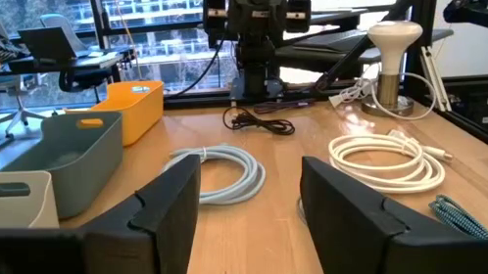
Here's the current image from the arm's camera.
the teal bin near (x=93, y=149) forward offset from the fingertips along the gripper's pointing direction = 0.268 m
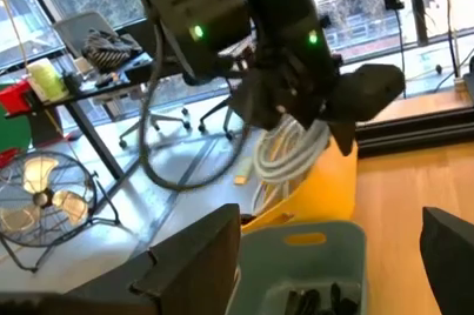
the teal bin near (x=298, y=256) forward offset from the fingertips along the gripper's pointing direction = 0.260 m
